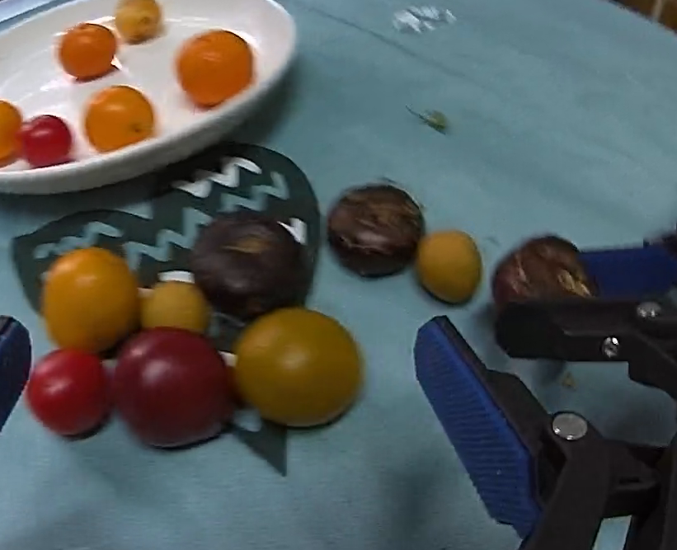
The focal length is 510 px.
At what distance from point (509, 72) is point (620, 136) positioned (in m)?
0.09

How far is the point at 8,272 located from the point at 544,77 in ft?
1.10

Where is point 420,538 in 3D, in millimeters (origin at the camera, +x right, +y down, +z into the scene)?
(29, 82, 142)

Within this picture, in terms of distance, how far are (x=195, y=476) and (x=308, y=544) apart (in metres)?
0.04

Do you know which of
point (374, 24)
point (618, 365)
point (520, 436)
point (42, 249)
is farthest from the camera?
point (374, 24)

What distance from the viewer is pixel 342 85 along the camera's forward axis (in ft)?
0.98

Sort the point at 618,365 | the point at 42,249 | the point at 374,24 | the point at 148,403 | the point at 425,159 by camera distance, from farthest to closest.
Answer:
1. the point at 374,24
2. the point at 425,159
3. the point at 42,249
4. the point at 618,365
5. the point at 148,403

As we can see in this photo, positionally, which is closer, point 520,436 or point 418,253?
point 520,436

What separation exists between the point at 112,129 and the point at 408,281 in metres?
0.15

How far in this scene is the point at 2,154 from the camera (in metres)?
0.23

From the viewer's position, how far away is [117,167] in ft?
0.67

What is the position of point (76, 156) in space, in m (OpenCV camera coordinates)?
(-0.141, -0.062, 0.242)

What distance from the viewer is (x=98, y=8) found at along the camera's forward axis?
0.34 metres

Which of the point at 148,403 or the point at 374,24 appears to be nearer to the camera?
the point at 148,403

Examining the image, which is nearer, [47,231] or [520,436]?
[520,436]

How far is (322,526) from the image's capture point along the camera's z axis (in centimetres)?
14.4

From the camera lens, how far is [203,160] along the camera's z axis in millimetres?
252

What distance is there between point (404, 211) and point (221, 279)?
78 millimetres

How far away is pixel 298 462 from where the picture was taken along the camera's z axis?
15.8 centimetres

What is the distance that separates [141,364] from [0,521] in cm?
8.1

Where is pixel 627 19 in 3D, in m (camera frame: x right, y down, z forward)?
(0.289, -0.215, 0.380)

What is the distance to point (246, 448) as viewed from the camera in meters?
0.16

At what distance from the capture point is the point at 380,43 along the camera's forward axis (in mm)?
328
